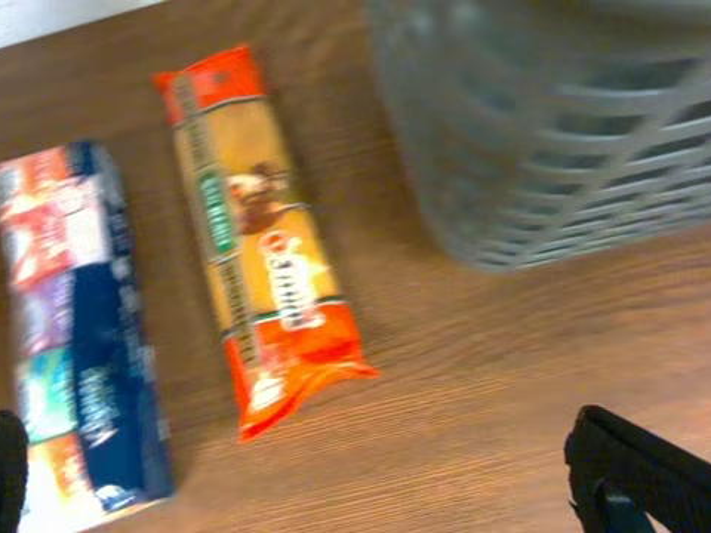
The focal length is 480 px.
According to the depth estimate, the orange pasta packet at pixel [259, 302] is 0.313 m from the camera.
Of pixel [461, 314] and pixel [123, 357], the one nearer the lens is pixel [123, 357].
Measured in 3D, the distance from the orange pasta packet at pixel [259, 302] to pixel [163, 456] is 0.120 m.
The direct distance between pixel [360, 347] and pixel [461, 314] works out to 0.074 m.
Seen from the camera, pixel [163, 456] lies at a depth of 0.307 m.
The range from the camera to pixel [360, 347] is 0.337 m.
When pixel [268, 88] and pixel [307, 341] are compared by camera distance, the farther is pixel [268, 88].
